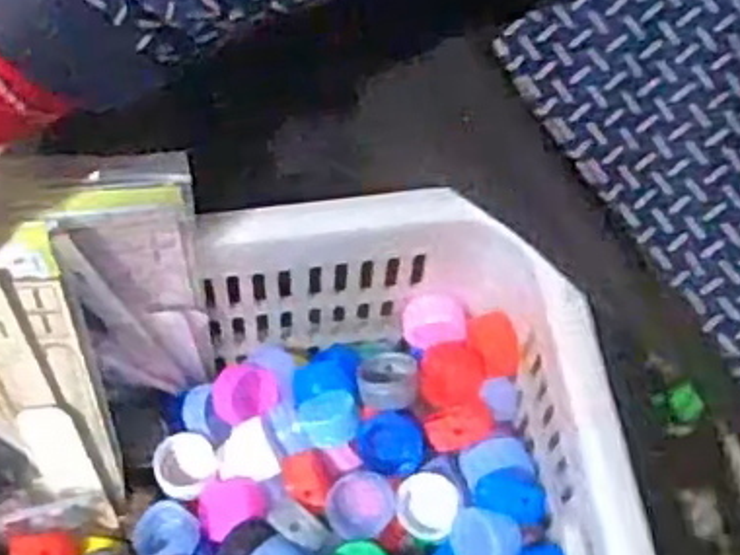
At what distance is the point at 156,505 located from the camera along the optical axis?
0.574 m

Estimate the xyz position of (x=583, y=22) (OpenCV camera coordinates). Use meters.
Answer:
(0.077, -0.094, 0.432)

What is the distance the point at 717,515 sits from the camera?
0.792 meters

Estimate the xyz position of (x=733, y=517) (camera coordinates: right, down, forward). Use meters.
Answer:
(0.237, 0.159, 0.790)

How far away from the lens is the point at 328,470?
58.9cm

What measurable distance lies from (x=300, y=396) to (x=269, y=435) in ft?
0.086

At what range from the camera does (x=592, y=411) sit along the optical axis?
0.513 meters

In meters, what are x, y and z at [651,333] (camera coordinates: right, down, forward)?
(0.119, 0.025, 0.510)

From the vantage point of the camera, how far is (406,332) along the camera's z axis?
60.2 centimetres

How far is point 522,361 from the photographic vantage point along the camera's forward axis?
564mm

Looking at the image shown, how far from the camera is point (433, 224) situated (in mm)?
534

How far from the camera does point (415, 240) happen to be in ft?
1.791

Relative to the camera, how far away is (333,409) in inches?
23.32

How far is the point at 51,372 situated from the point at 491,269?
8.51 inches
